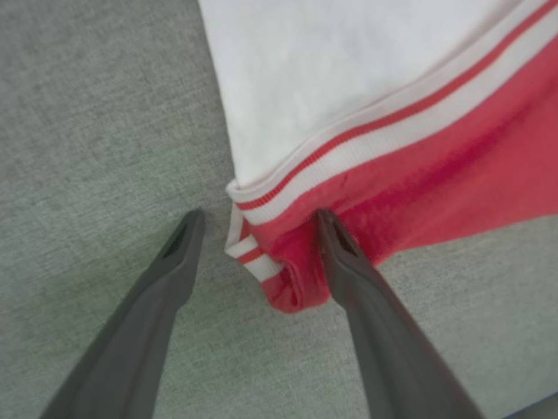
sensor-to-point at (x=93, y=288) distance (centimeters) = 9
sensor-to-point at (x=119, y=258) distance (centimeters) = 9
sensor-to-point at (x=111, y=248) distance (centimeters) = 9
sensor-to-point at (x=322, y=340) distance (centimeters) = 12
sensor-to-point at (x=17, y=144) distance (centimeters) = 7
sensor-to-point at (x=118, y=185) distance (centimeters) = 8
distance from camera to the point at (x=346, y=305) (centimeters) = 8
